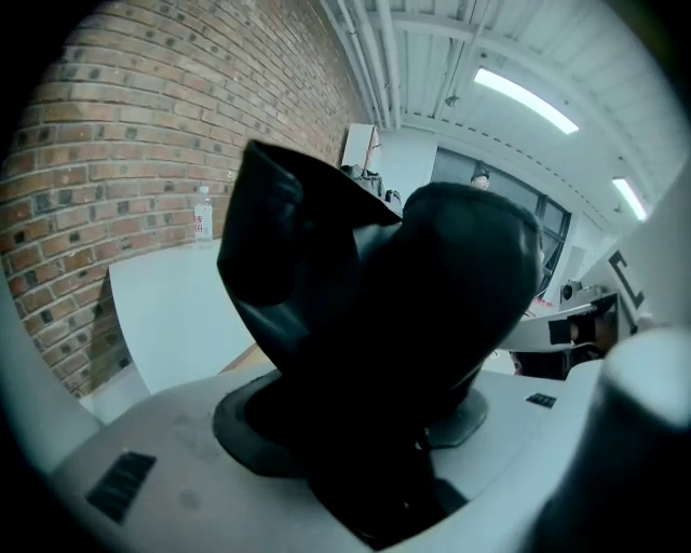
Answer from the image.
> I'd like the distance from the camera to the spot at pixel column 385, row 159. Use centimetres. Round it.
227cm.
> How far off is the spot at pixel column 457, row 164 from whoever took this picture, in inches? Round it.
87in.
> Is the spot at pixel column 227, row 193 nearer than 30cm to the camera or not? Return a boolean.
False
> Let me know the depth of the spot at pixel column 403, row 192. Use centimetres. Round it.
240cm.
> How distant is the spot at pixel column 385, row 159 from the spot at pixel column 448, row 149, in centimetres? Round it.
121cm.
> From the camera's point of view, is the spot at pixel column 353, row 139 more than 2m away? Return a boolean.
False
